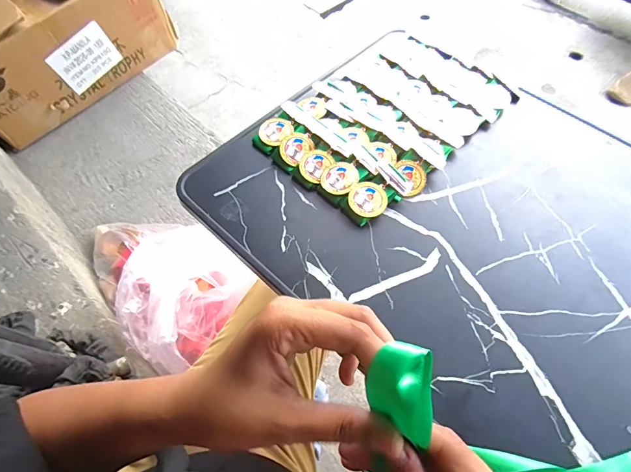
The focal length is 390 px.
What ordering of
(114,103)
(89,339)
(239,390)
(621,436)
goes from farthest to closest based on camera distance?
(114,103)
(89,339)
(621,436)
(239,390)

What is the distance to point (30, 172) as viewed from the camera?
1023 millimetres

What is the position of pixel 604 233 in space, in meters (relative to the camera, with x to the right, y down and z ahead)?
(0.286, -0.002, 0.380)

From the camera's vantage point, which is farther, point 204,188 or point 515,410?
point 204,188

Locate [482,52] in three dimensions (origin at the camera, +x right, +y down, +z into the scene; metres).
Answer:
(0.780, -0.856, 1.837)

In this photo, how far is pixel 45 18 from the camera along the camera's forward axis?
3.043 feet

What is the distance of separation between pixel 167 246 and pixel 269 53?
4.541 feet

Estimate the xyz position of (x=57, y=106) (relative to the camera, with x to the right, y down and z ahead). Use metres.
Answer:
(-0.691, -0.346, 1.053)

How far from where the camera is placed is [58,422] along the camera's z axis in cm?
26.5

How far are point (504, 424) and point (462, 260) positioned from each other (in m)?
0.14

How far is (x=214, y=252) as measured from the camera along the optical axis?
0.71 metres

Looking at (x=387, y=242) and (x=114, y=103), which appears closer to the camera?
(x=387, y=242)

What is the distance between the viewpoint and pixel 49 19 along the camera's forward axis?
3.049 feet

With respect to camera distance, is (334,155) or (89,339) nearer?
(334,155)

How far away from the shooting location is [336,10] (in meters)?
1.94

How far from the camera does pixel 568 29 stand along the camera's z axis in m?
1.89

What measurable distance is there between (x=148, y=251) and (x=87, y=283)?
0.549 ft

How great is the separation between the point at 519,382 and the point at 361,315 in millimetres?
188

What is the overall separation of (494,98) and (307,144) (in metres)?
0.23

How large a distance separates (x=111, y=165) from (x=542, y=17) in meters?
2.09

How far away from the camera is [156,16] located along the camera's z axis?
1101 millimetres

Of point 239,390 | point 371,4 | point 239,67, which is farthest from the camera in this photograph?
point 371,4

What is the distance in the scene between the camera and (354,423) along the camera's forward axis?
179 mm
